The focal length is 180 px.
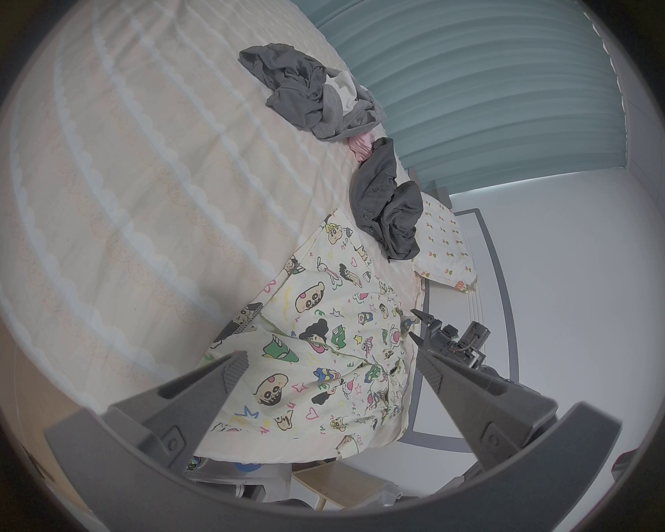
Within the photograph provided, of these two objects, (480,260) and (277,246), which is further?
(480,260)

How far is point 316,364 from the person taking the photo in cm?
22.6

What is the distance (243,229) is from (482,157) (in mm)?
1785

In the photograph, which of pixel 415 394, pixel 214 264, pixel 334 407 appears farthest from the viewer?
pixel 415 394

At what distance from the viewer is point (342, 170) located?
41.3 centimetres

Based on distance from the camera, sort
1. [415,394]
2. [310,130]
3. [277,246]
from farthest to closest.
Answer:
[415,394] → [310,130] → [277,246]

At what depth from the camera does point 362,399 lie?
12.72 inches

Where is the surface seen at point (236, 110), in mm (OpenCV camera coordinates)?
(-141, -229, 192)

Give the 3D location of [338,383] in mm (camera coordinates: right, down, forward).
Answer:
(11, 192, 259)

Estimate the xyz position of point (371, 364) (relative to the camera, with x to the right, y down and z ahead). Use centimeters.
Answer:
(9.0, 22.5, 37.0)

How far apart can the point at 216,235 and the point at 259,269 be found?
0.06 m

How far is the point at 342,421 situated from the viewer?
0.910ft

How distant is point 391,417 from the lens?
1.348 ft

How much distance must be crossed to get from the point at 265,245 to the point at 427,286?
1.01 m

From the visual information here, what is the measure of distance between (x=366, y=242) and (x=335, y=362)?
290 mm

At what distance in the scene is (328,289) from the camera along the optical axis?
0.26 metres

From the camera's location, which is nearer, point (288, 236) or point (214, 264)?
point (214, 264)

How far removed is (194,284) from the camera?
0.486 ft

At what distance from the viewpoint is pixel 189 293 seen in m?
0.14

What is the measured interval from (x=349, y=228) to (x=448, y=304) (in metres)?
0.81

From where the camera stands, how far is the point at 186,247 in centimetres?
14.6

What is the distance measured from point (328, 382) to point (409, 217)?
43.5 centimetres

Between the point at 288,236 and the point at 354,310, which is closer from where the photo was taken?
the point at 288,236
